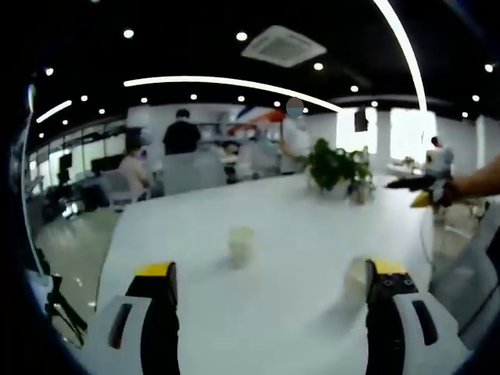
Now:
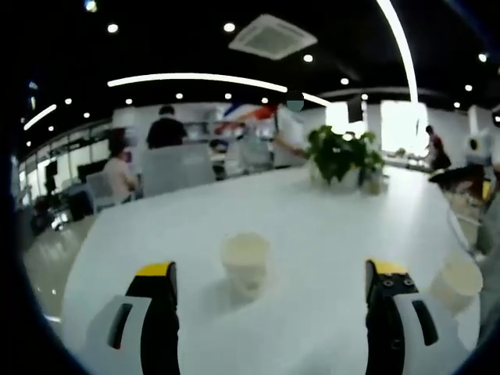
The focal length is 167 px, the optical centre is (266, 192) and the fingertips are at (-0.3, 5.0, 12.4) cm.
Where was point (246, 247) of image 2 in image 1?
[242, 236]
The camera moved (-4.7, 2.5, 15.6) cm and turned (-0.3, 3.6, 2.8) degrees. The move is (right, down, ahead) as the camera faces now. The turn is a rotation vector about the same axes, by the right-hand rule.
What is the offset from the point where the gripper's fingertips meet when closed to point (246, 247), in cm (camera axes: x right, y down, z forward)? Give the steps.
Same point in image 1: (242, 236)
Lens distortion: small
Without the rotation = (242, 236) rotated by (0.3, -3.6, -2.8) degrees = (233, 237)
Disparity in x = 233 - 246 = -13 px
Pixels from centre = 233 - 266 = -33 px
Depth = (focal length * move right - pixels from centre * move ahead) / disparity = (167 * (-4.7) - (-33) * 15.6) / (-13) = (-784.9 - (-514.8)) / (-13) = -270.1 / (-13) = 20.8 cm
Right of the camera ≈ -2.6 cm
Down from the camera ≈ 7.3 cm
Offset = (right, down, depth) - fingertips = (-2.6, 7.3, 20.8) - (-0.3, 5.0, 12.4) = (-2.3, 2.3, 8.4) cm
Would closing now pinch that exact spot? no
